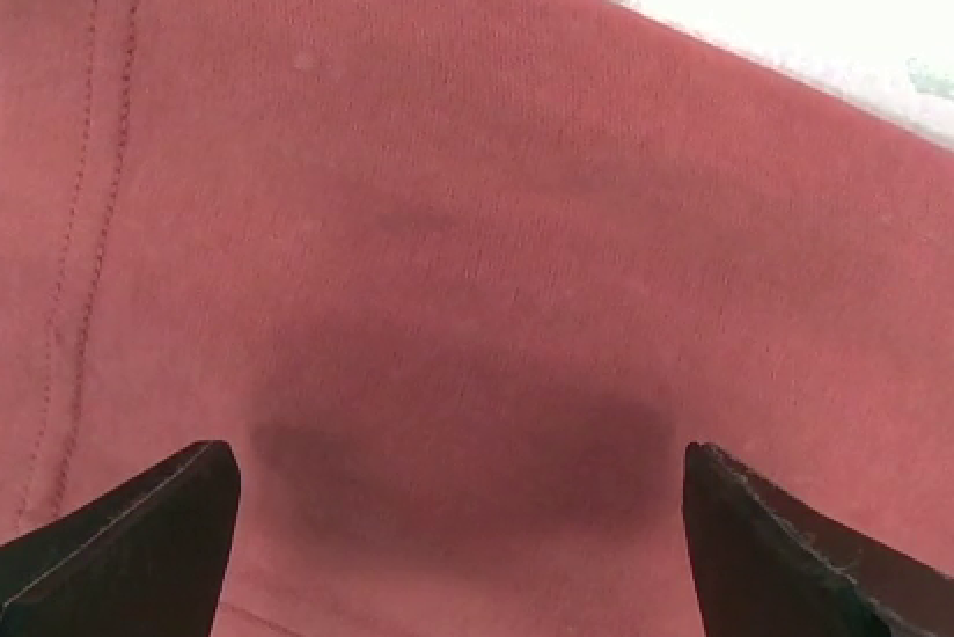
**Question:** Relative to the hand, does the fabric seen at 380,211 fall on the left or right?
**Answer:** Left

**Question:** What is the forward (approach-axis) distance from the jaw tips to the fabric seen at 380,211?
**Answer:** 1.5 inches

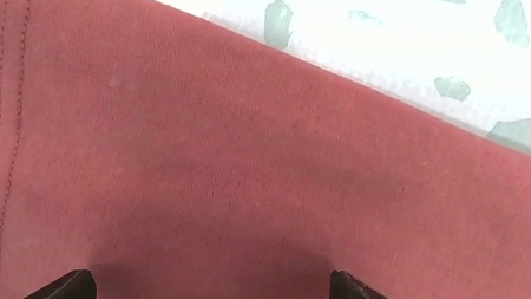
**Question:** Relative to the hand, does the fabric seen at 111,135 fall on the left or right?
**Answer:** Left

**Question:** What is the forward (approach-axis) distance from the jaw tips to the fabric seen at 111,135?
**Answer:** 1.4 inches

